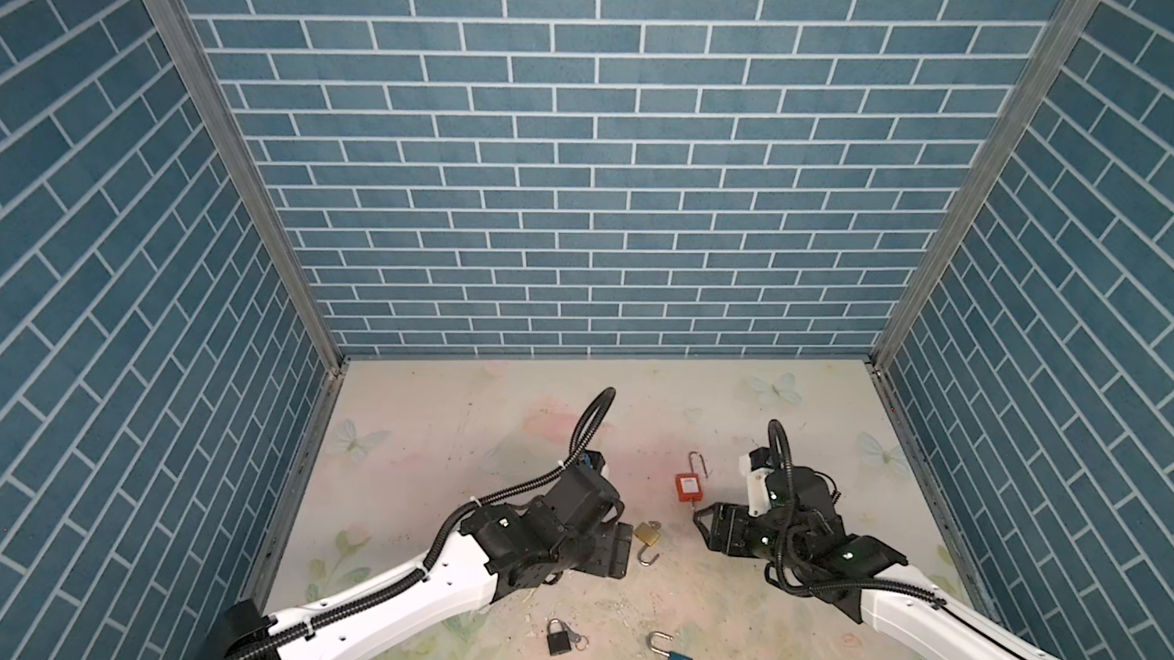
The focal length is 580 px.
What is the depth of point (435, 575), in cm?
49.9
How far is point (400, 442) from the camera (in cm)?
109.5
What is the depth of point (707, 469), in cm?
105.6
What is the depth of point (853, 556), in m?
0.609
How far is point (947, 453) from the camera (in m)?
1.063
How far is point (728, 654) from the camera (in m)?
0.850
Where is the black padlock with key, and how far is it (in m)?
(560, 639), 0.855 m
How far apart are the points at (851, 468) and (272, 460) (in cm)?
106.5
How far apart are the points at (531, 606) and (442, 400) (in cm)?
46.7
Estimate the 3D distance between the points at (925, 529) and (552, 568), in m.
0.756
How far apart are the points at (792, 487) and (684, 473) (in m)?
0.422
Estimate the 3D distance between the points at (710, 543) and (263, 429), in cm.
78.1
